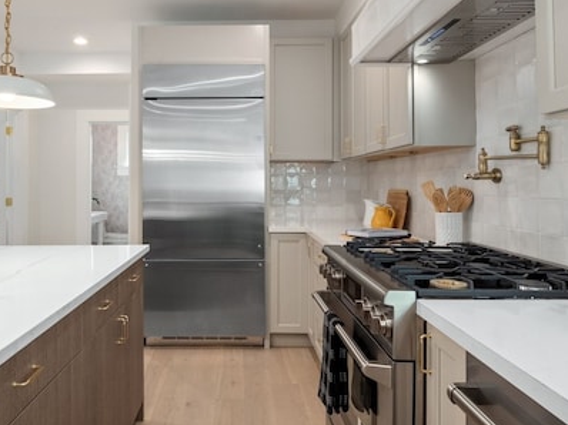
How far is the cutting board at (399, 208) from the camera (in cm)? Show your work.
Edges: (398, 188), (398, 228)
Physical size ≈ 26.2 cm
Size in pixels = 228 - 188 = 40 px
Focal length ≈ 490 px
Depth = focal length × physical size / size in pixels = 490 × 26.2 / 40 = 320.9 cm
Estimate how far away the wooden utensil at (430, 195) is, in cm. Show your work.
Edges: (424, 181), (438, 210)
Physical size ≈ 16.9 cm
Size in pixels = √((438 - 424)² + (210 - 181)²) = 32 px
Depth = focal length × physical size / size in pixels = 490 × 16.9 / 32 = 258.8 cm
